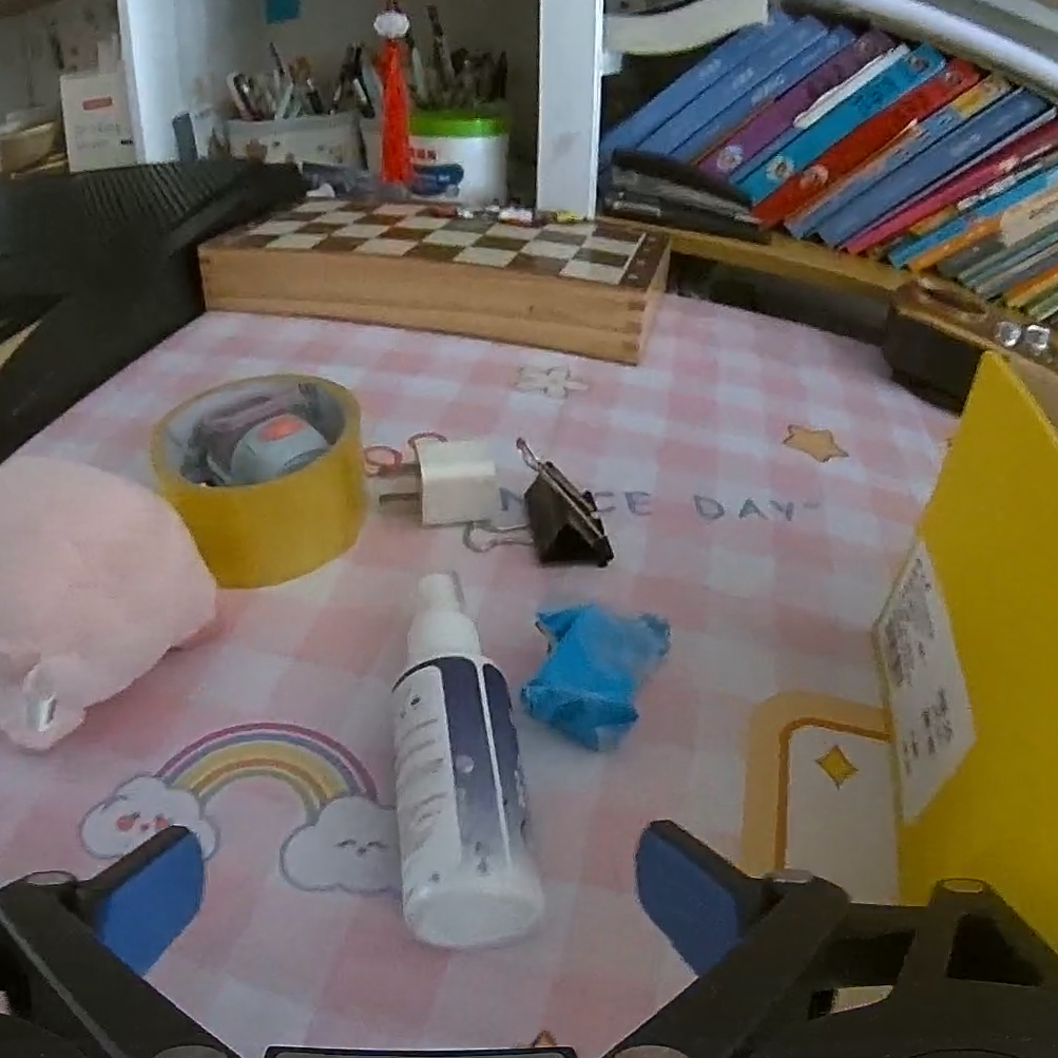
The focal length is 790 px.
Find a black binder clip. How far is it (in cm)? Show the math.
Position in the image: (564, 521)
Endpoints: (525, 513), (592, 493)
Size in pixels = sqrt((592 - 525)^2 + (513 - 493)^2) = 70 px
True size: about 2.7 cm
Distance = focal length * true size / size in pixels = 790 * 2.7 / 70 = 30.5 cm
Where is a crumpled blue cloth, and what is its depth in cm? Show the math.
Position in the image: (592, 677)
Endpoints: (578, 746), (607, 608)
Size in pixels = sqrt((607 - 578)^2 + (746 - 608)^2) = 141 px
True size: about 4.2 cm
Distance = focal length * true size / size in pixels = 790 * 4.2 / 141 = 23.5 cm
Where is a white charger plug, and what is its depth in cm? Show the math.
Position in the image: (449, 481)
Endpoints: (379, 483), (496, 483)
Size in pixels = 496 - 379 = 117 px
True size: about 4.6 cm
Distance = focal length * true size / size in pixels = 790 * 4.6 / 117 = 31.1 cm
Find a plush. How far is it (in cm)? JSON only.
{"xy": [68, 588], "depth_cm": 19.2}
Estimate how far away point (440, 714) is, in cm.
19.5
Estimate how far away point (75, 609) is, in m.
0.193
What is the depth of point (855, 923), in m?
0.077
